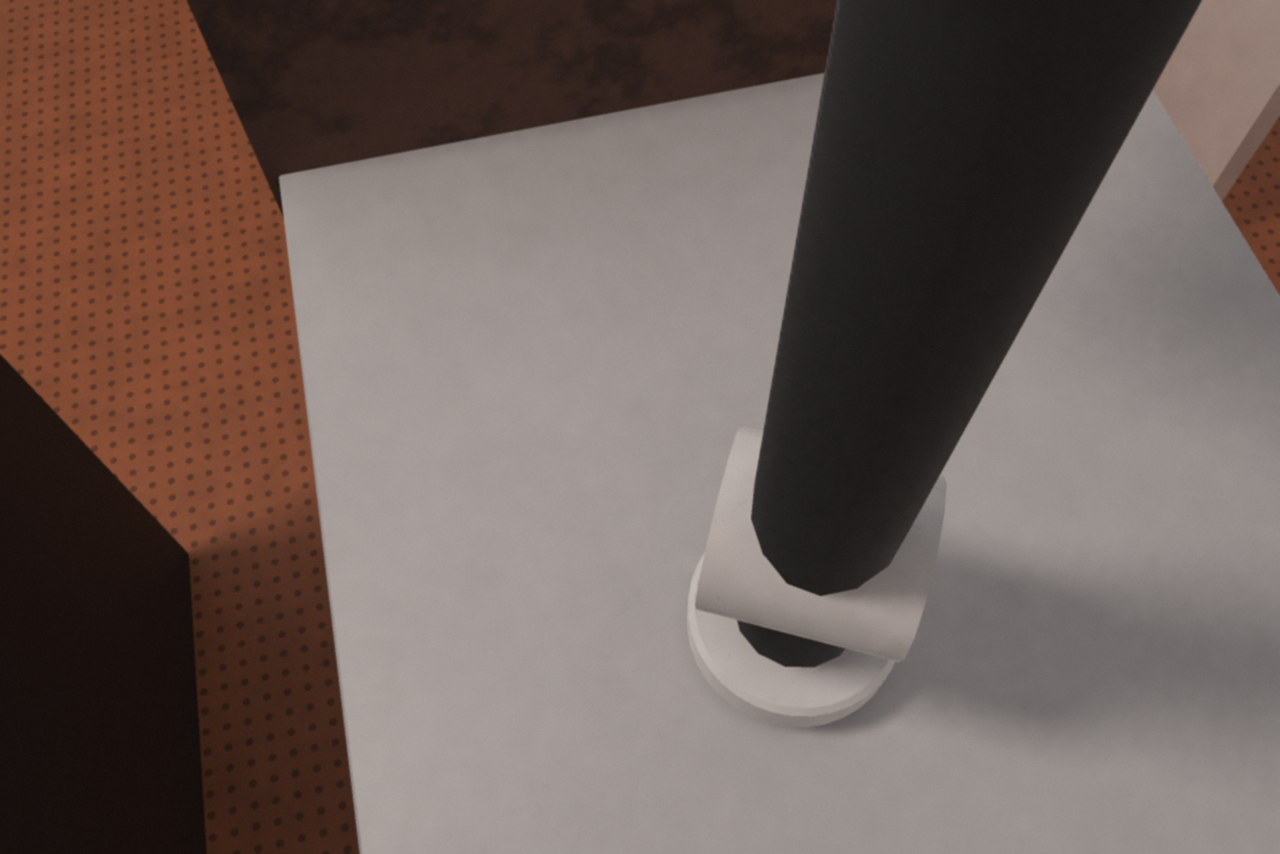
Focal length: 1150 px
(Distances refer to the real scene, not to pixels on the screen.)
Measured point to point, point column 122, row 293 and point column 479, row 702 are 122.3 centimetres apart.
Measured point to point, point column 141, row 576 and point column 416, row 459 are 66.0 centimetres apart.
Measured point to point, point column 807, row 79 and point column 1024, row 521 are 41.9 centimetres apart.
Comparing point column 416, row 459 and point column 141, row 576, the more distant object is point column 141, row 576.
